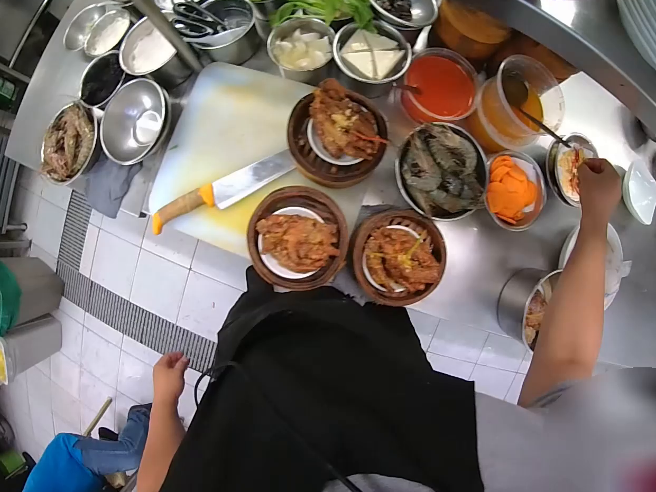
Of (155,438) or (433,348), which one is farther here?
(433,348)

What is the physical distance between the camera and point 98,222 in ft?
4.71

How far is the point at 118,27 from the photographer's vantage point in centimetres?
54.6

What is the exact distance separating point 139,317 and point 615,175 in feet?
6.54

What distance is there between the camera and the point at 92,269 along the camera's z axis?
1463mm

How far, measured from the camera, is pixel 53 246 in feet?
4.70

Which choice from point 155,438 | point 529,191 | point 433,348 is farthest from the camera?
point 433,348

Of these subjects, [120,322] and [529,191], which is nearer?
[529,191]

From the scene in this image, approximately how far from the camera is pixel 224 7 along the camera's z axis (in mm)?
499

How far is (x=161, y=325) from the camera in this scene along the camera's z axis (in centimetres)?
151.8

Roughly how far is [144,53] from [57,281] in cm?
163.0

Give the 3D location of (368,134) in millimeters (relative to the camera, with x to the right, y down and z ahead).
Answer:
(64, -175, 489)

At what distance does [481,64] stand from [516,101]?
0.544 feet

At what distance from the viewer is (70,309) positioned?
4.794 ft

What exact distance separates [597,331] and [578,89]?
638 millimetres

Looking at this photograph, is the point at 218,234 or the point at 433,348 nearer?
the point at 218,234

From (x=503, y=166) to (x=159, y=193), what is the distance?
0.68m

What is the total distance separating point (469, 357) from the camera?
1.50 meters

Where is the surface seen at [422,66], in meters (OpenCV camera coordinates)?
(0.186, -0.345, 0.541)

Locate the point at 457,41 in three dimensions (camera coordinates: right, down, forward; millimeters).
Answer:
(241, -370, 476)

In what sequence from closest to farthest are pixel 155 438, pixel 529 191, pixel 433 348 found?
pixel 155 438 < pixel 529 191 < pixel 433 348

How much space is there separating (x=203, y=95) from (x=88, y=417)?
7.064 ft

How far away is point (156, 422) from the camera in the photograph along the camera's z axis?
1.592ft
